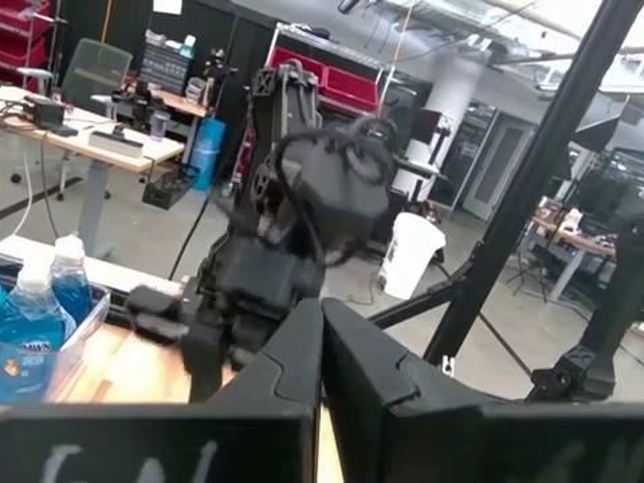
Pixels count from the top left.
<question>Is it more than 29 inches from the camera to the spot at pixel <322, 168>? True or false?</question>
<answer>false</answer>
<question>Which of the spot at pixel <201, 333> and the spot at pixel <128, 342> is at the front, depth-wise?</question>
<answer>spot at pixel <201, 333></answer>
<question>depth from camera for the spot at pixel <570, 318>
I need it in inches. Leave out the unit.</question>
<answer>186.5</answer>
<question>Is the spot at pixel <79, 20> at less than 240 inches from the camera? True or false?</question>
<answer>true</answer>
